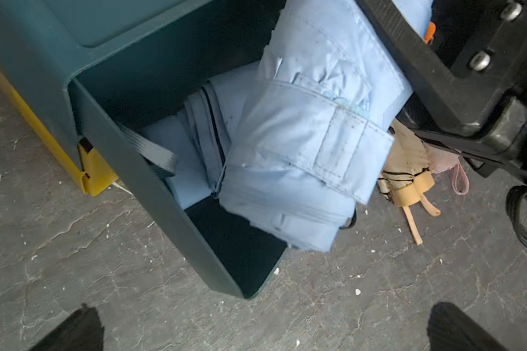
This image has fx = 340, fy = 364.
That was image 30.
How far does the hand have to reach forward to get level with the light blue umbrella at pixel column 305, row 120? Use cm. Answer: 5.7cm forward.
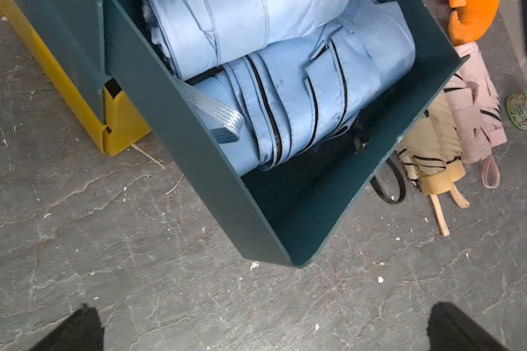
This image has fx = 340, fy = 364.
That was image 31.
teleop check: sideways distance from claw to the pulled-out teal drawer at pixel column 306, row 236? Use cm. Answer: Best guess: 1.9cm to the right.
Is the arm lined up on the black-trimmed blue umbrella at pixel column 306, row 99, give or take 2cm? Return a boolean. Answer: False
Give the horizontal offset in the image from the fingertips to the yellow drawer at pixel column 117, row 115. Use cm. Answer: Close to 9.8cm to the left.
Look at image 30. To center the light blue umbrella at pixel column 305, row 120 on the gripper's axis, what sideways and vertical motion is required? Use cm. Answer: 1.5cm to the right and 3.4cm up.
